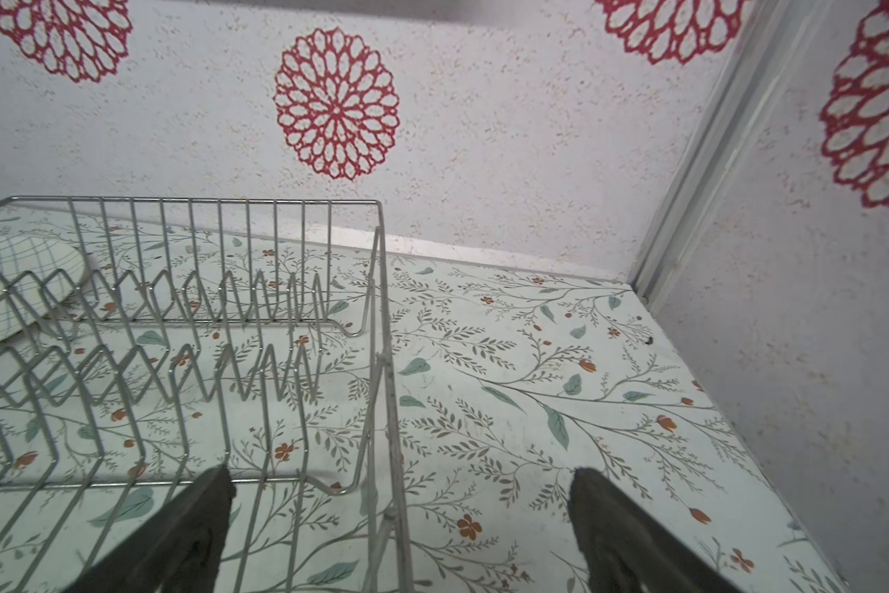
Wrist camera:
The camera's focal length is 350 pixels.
[INFO] left or right from the fingertips to the dish rack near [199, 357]: Left
[INFO] the dish rack observed depth: 12.9 inches
